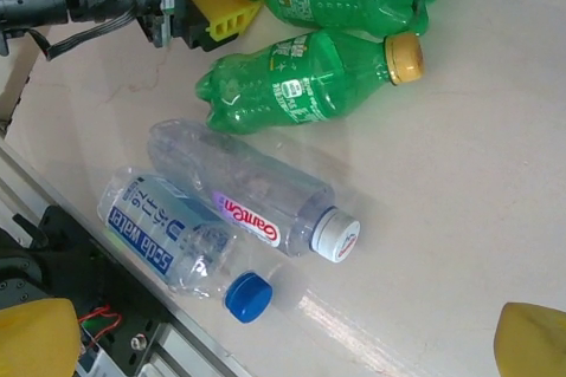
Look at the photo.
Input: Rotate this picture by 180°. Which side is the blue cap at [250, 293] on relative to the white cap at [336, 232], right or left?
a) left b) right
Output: b
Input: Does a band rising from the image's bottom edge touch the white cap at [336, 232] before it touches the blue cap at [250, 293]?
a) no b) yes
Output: a
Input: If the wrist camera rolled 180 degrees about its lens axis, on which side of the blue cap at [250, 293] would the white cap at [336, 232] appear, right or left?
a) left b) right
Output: a
